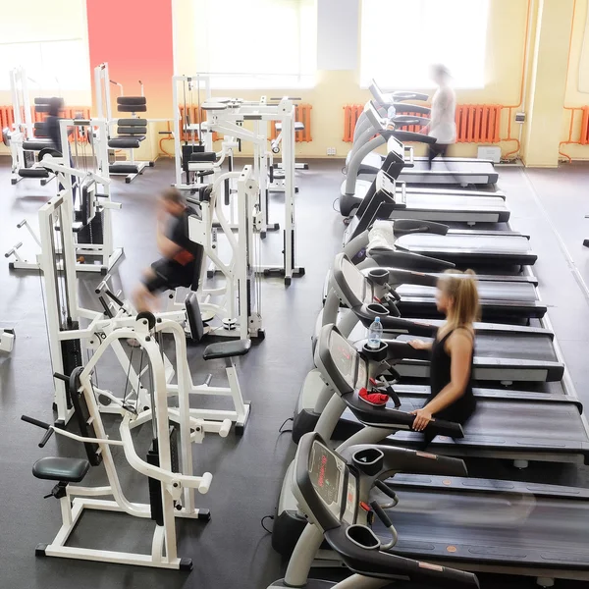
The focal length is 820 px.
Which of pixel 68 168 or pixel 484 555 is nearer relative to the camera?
pixel 484 555

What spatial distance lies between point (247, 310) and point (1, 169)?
6930 millimetres

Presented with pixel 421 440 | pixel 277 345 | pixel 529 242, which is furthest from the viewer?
pixel 529 242

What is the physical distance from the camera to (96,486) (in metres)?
4.39

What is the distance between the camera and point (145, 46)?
11.3 metres

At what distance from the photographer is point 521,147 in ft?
38.0

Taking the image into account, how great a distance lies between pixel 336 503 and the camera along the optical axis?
9.25ft

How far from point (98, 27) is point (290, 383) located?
7610 millimetres

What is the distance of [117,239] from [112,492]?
15.7ft

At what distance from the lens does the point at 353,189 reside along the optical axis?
28.2 ft

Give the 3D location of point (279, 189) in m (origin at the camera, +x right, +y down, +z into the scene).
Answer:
(-0.19, -1.28, 10.00)

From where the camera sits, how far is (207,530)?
4.01m

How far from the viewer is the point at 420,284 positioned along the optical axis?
4.37 metres

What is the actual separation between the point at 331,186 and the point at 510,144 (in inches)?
117

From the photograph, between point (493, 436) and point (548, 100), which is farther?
point (548, 100)

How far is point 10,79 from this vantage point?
34.5ft

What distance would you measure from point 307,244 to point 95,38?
5139 millimetres

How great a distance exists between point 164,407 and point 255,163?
13.6 feet

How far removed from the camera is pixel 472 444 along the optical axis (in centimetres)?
428

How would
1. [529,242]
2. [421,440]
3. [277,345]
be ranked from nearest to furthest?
[421,440] < [277,345] < [529,242]

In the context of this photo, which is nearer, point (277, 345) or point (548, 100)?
point (277, 345)

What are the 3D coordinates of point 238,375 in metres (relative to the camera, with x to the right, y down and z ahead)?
(-0.39, 0.55, 5.60)

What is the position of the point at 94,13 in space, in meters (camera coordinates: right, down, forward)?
(-2.71, -3.82, 11.11)
